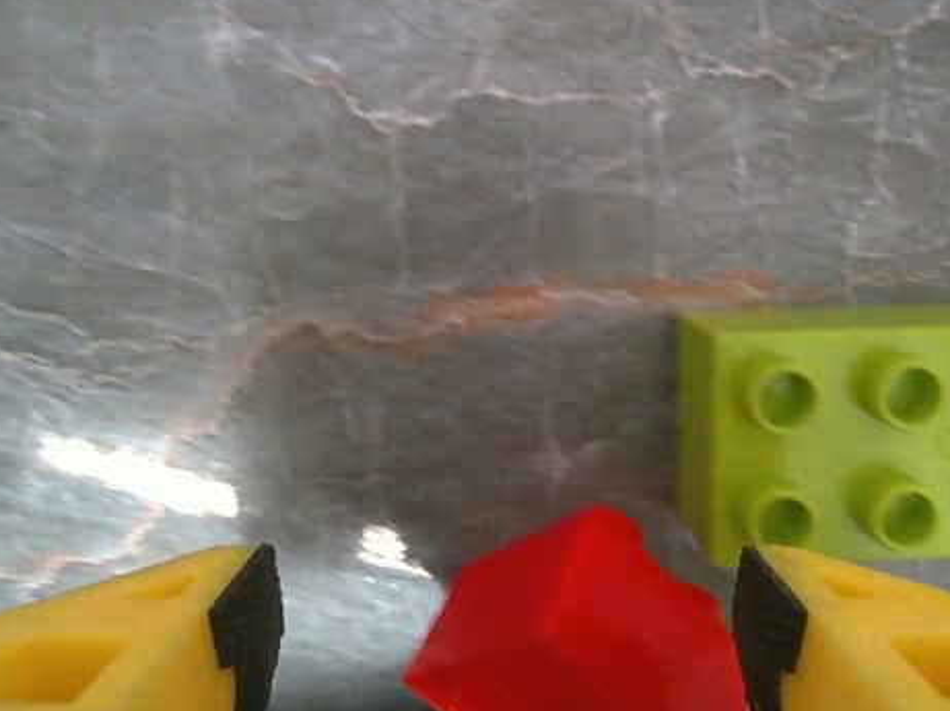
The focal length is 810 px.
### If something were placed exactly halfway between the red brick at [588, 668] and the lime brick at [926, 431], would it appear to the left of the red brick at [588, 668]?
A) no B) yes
A) no

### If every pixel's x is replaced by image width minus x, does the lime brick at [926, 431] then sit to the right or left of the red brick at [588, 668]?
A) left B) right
A) left

